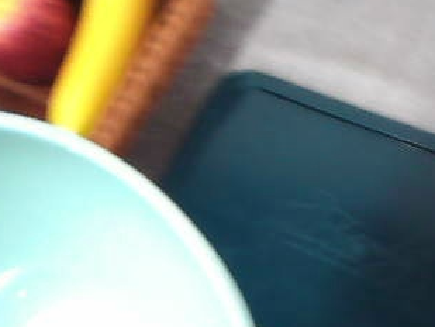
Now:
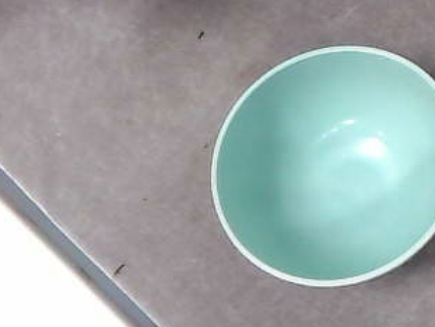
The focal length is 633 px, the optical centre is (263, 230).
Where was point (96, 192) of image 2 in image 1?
out of view
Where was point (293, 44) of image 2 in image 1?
out of view
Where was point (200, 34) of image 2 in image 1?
out of view
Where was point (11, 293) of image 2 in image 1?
out of view
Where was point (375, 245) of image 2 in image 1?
out of view
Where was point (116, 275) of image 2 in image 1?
out of view
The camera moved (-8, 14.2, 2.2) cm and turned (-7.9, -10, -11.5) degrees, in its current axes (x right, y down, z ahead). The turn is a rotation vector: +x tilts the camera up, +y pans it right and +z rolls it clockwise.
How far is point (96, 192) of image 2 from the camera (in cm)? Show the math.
In image 1: out of view, so can't triangulate
Depth ≈ 40.4 cm
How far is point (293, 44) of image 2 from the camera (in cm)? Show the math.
In image 1: out of view, so can't triangulate
Depth ≈ 38.7 cm
